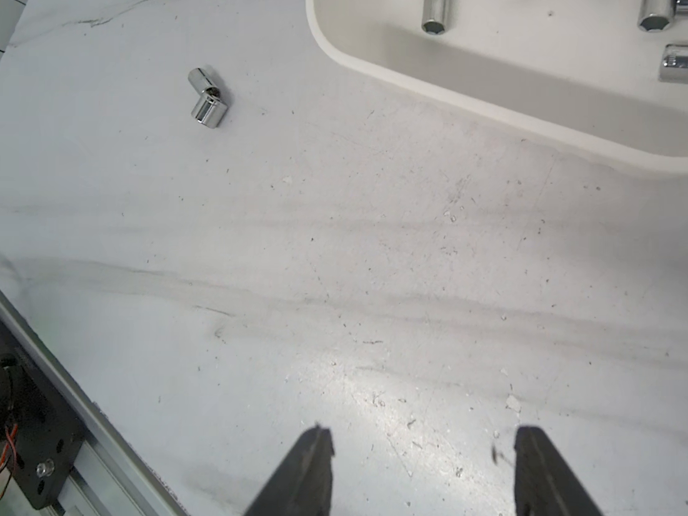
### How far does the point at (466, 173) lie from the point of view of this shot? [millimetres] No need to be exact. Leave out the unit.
245

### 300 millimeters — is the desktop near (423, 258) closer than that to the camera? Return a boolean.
True

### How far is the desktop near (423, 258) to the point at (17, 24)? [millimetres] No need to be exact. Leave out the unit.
561

